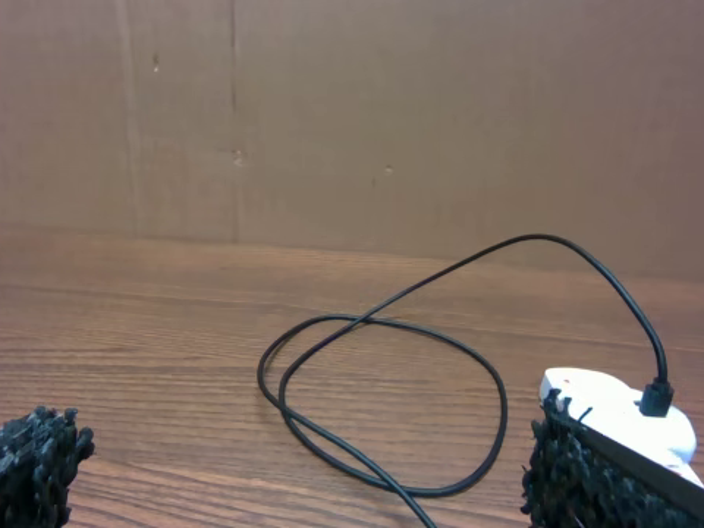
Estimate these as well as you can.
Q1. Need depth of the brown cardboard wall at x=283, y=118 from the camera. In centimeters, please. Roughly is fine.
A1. 58

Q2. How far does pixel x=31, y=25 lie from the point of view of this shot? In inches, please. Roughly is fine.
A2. 21

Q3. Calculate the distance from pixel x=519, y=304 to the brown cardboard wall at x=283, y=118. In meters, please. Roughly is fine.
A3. 0.35

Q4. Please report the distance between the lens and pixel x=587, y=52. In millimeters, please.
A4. 535

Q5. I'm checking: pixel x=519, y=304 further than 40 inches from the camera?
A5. no

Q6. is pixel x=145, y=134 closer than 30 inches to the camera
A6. yes

